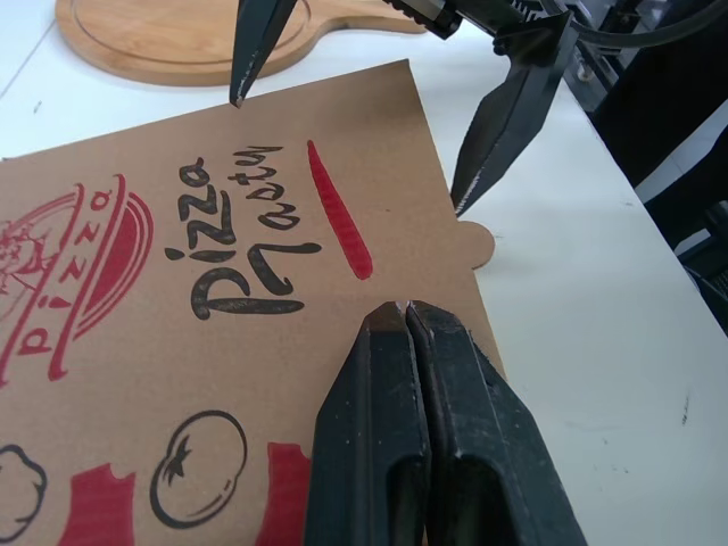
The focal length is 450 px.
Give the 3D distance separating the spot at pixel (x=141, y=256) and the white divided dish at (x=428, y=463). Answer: White divided dish not visible.
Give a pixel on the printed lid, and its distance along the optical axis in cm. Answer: (x=172, y=228), 13.9 centimetres
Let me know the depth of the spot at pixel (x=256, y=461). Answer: 9.2 centimetres.
